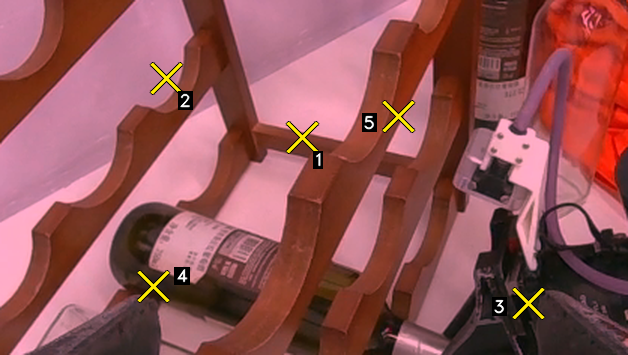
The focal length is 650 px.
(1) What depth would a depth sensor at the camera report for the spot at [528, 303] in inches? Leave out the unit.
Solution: 14.1
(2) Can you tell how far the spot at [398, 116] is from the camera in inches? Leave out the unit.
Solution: 12.9
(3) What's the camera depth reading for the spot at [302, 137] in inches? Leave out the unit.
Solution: 23.7
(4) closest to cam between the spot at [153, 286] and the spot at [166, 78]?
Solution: spot at [153, 286]
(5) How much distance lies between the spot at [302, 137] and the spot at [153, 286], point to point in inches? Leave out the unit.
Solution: 7.8
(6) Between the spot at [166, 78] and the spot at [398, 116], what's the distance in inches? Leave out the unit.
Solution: 16.3
